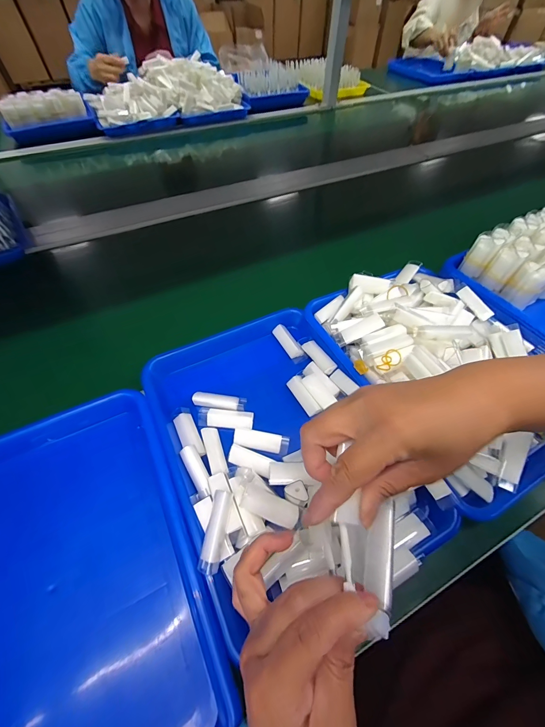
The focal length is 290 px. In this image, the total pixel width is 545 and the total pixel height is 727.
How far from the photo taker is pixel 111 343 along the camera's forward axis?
105.4cm

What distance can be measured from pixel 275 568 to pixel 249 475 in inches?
3.42

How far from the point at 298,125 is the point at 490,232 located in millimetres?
978

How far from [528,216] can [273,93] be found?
965 millimetres

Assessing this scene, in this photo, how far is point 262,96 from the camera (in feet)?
3.211

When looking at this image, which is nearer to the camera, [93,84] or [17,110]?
[17,110]

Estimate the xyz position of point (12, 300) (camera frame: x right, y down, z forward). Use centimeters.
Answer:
(-70.7, -17.1, 79.5)

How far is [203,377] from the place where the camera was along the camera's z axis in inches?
16.29

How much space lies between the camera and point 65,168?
928 millimetres

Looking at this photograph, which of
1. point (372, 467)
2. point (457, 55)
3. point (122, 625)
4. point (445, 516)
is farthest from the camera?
point (457, 55)

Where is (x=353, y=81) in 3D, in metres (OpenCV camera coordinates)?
(0.299, -1.048, 1.085)

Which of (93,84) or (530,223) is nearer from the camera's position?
(530,223)

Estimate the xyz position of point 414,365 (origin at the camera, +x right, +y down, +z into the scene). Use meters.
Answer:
(0.162, 0.002, 0.334)

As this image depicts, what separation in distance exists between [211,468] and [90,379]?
884mm

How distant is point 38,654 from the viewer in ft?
1.040

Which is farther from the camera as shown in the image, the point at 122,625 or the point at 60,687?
the point at 122,625

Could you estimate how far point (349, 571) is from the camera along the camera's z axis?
17.4cm

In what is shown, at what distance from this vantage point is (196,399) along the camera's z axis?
1.194 feet

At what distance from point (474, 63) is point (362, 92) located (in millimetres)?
533

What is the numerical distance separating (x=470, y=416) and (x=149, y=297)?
116.8cm

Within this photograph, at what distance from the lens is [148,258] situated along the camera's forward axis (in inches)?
43.18

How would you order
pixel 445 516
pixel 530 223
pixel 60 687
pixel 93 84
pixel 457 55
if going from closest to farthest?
pixel 445 516
pixel 60 687
pixel 530 223
pixel 93 84
pixel 457 55

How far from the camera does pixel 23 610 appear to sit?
0.325 m
